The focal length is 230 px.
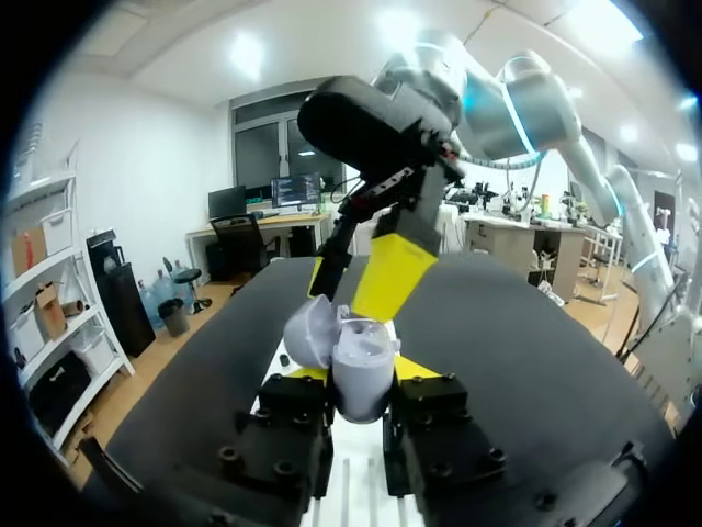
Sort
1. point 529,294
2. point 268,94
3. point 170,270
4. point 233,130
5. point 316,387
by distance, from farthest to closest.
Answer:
1. point 233,130
2. point 268,94
3. point 170,270
4. point 529,294
5. point 316,387

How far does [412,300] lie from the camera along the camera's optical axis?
41.1 centimetres

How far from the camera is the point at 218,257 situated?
2.564m

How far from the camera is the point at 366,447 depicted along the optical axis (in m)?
0.150

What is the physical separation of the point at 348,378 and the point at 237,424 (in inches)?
5.55

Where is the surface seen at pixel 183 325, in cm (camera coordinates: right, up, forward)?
(-151.7, -48.6, 150.0)

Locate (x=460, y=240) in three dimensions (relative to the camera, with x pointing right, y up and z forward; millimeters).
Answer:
(926, 259, 2019)

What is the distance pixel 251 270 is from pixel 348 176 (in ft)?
5.551

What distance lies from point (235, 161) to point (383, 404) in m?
3.596

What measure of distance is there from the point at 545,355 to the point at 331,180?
2935mm

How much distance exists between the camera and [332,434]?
0.163 meters

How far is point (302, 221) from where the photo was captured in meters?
2.012

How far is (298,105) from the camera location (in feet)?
8.087

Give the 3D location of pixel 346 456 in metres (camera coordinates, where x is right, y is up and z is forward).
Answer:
(-0.012, -0.152, 0.141)

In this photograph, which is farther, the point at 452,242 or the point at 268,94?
the point at 268,94

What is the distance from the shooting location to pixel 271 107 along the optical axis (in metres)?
2.463

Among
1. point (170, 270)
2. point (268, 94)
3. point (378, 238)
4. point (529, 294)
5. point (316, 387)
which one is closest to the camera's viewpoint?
point (316, 387)

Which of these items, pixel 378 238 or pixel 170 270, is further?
pixel 170 270

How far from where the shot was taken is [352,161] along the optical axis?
0.548ft

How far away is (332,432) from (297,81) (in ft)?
11.394

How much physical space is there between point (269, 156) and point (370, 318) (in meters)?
3.298

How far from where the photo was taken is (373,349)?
0.088m
